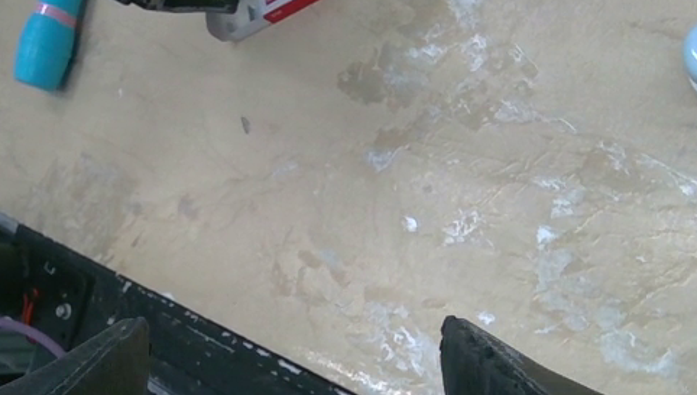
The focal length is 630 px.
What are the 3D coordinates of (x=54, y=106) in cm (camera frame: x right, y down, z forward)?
(-27.5, -8.5, 57.4)

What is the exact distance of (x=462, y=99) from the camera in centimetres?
37.3

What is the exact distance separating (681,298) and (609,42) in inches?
5.23

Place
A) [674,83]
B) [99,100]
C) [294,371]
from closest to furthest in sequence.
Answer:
[674,83] → [294,371] → [99,100]

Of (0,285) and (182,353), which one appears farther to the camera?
(0,285)

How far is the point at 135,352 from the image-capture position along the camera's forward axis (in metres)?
0.131

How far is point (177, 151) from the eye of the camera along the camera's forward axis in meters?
0.483

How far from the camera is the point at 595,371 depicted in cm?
31.3

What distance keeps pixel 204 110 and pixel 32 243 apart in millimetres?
223

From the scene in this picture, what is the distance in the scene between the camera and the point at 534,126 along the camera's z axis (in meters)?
0.349

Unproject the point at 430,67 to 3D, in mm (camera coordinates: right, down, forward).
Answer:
(47, -76, 386)

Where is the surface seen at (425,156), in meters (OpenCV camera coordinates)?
(0.044, -0.023, 0.377)

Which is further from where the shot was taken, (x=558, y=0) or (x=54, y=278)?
(x=54, y=278)

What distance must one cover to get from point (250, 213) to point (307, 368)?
115 millimetres

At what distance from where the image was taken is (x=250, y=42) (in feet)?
1.513

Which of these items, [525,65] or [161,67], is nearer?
[525,65]

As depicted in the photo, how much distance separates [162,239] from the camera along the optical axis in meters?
0.476

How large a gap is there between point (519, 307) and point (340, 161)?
144mm

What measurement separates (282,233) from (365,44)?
133 mm

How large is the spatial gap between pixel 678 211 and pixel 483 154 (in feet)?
0.332

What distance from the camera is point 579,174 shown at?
33.4cm

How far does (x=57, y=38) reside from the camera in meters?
0.541

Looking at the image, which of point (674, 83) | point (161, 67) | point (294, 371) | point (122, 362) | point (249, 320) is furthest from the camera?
point (161, 67)
